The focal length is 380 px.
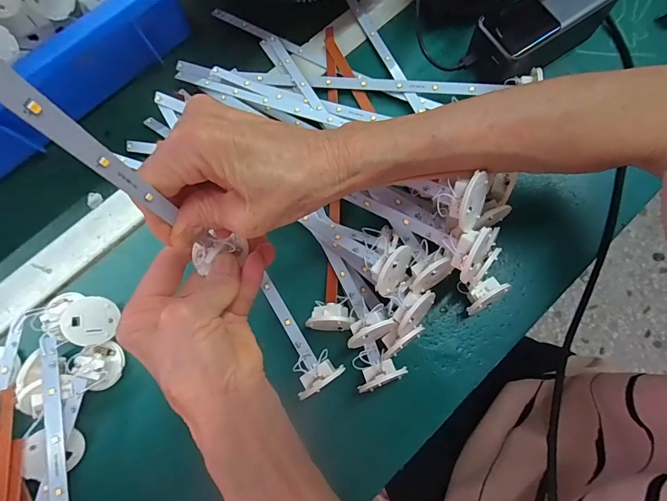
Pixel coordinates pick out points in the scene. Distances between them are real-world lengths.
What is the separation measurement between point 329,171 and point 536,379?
33.2 centimetres

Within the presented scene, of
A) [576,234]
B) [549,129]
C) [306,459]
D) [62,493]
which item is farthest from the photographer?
[576,234]

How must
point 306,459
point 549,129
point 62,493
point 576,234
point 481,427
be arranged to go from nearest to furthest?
point 549,129 < point 306,459 < point 62,493 < point 576,234 < point 481,427

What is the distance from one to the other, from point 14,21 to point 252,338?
319 mm

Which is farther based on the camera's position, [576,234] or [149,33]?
[149,33]

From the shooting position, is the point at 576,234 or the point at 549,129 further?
the point at 576,234

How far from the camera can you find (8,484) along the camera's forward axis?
0.285 metres

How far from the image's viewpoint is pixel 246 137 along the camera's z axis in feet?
0.619

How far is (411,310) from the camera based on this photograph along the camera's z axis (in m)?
0.254

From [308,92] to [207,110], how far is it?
0.600 feet

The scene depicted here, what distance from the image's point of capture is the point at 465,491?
362 mm

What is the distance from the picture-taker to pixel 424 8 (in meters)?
0.363

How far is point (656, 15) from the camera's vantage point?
1.143ft

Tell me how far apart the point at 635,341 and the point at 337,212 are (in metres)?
1.091

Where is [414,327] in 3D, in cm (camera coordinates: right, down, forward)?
(6.2, 5.7, 27.7)

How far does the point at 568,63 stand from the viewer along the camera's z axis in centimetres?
35.5

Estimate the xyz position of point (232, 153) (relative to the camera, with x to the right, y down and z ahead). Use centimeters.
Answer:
(-4.8, -4.7, 18.6)

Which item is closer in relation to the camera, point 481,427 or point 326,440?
point 326,440

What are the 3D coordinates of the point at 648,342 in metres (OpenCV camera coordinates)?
(0.878, 0.255, 0.962)

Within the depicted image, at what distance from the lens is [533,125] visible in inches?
7.94

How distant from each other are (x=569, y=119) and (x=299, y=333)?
231mm

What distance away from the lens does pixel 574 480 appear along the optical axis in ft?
0.962

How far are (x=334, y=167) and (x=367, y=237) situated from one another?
11.1cm
